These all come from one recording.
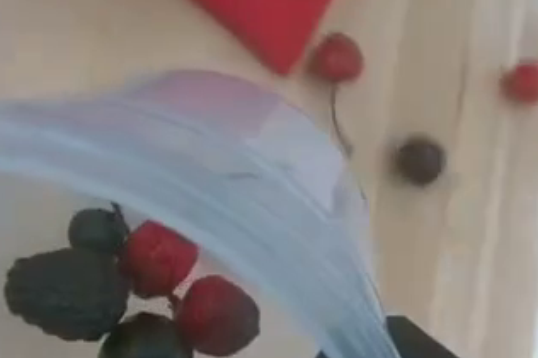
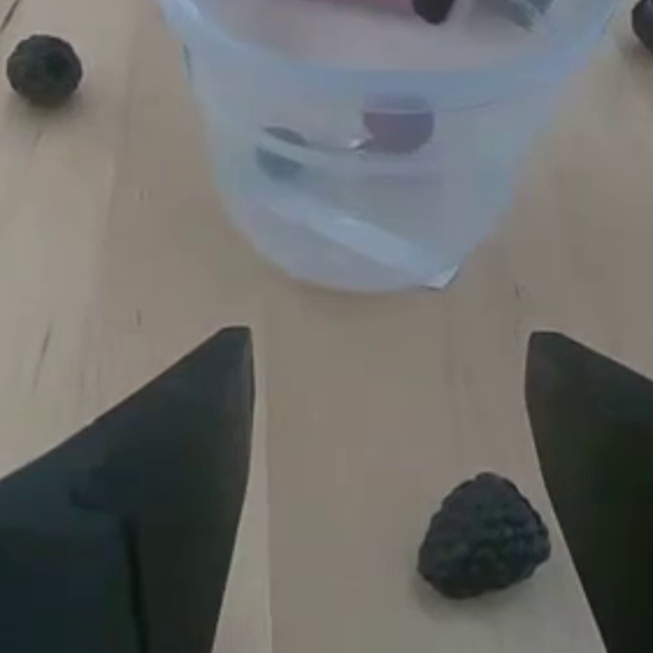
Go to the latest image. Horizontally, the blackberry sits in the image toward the right.
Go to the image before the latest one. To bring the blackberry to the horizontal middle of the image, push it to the right.
